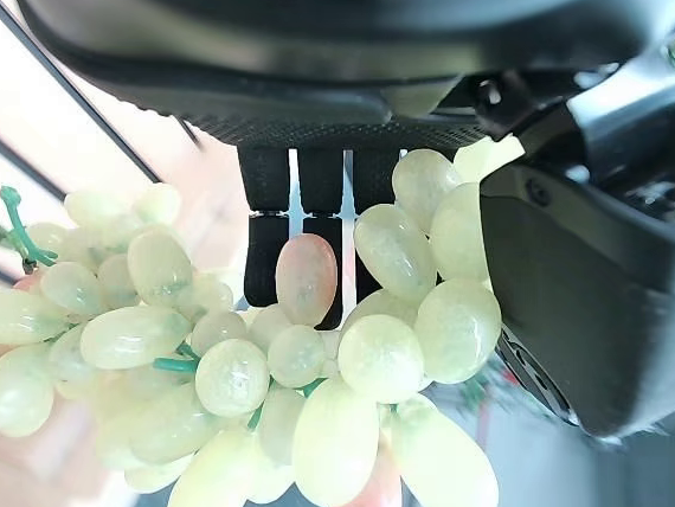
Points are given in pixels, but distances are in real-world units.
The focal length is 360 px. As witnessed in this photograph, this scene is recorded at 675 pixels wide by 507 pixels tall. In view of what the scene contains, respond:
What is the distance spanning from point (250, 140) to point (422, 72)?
0.052 m

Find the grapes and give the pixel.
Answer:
(287,378)

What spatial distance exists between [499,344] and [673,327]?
0.040 meters

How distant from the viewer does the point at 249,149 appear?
10.3cm

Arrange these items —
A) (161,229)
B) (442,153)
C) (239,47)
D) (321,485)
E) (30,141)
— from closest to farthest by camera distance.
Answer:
(239,47), (321,485), (442,153), (161,229), (30,141)

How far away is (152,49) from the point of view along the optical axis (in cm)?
4.8

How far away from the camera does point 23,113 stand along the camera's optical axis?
0.265 m

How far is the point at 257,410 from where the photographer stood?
0.293 feet

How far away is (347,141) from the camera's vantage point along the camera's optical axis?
0.281 ft

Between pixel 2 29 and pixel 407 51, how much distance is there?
0.339 metres

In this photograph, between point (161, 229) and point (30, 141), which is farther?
point (30, 141)

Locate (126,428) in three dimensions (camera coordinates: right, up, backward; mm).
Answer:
(-54, -45, -92)

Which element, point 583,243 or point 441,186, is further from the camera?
point 441,186

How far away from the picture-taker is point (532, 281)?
0.063 meters

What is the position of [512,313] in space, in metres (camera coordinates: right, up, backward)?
(0.036, -0.012, -0.074)

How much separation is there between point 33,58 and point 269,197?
27.9 cm

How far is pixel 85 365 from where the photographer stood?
95 millimetres

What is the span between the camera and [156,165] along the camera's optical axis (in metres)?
0.360
